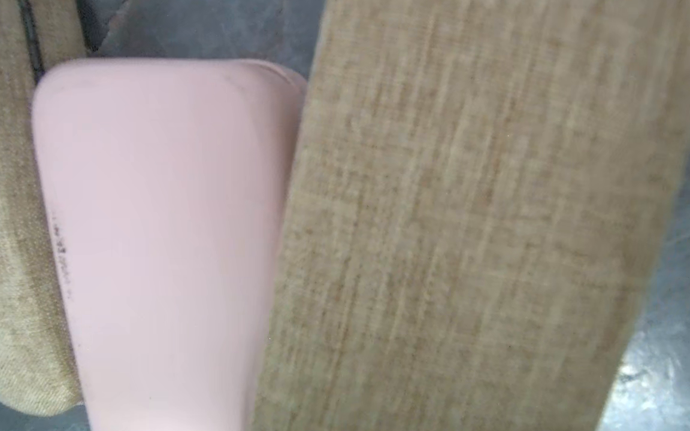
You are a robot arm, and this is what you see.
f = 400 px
depth of the surface at 18,219: 113 millimetres
camera depth of the surface at 23,27: 110 millimetres
larger camera distance the surface at 684,356 or the surface at 163,412: the surface at 163,412
depth of the surface at 677,212: 83 millimetres
the surface at 128,190 observed depth: 98 millimetres
